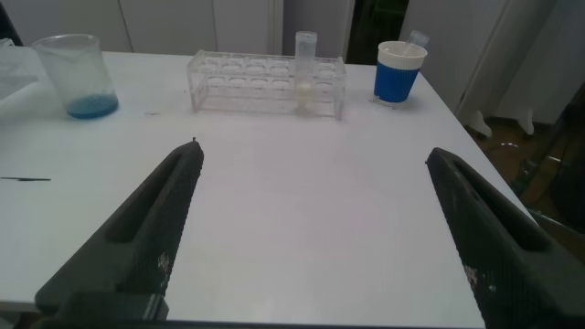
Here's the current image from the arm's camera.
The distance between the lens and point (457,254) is 288 millimetres.
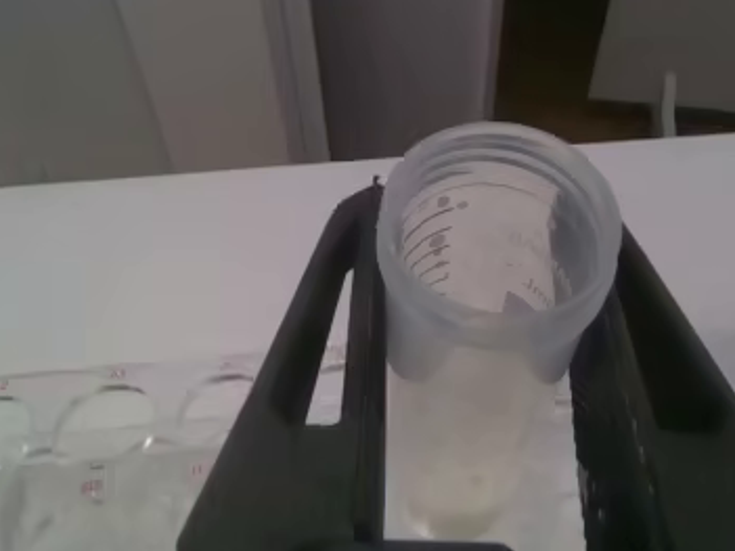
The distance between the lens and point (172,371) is 220 millimetres.
